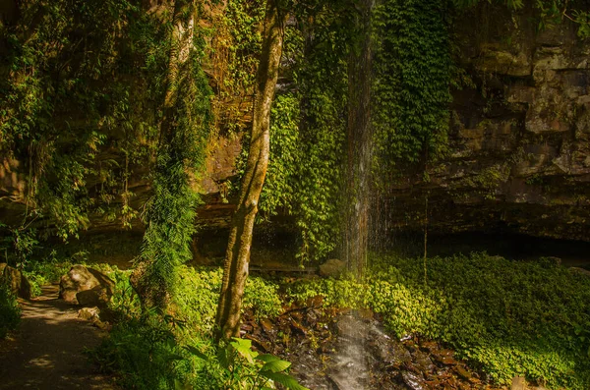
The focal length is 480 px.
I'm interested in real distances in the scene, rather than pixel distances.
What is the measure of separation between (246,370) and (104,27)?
534 centimetres

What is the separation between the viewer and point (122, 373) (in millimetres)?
4574

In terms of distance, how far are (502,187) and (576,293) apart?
2718mm

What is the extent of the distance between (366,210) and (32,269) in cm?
674

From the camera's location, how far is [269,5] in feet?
20.0

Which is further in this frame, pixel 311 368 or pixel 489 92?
pixel 489 92

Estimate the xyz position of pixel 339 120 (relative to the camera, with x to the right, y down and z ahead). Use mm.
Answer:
(955, -1594, 10250)

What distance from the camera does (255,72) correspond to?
9414mm

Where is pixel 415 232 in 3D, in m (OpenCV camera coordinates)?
(3.16, 0.98, 12.60)

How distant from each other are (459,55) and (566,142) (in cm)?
313

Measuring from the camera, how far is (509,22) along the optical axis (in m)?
10.2

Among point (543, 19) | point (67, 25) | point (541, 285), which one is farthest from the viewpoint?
point (541, 285)

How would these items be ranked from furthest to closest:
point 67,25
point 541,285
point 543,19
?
point 541,285 → point 67,25 → point 543,19

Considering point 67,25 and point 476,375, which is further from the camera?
point 476,375

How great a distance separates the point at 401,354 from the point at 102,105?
6626 mm

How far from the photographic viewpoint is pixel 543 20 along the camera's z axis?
19.1ft

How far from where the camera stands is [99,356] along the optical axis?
4.84 metres

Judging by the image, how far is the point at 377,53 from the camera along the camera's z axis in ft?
34.1

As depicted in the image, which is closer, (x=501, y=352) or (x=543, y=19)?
(x=543, y=19)

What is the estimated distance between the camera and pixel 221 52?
9148 mm

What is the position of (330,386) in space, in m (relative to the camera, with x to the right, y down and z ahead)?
(0.59, 3.14, 7.88)

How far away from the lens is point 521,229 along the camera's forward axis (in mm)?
12359

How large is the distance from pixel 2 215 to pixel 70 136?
1.65m
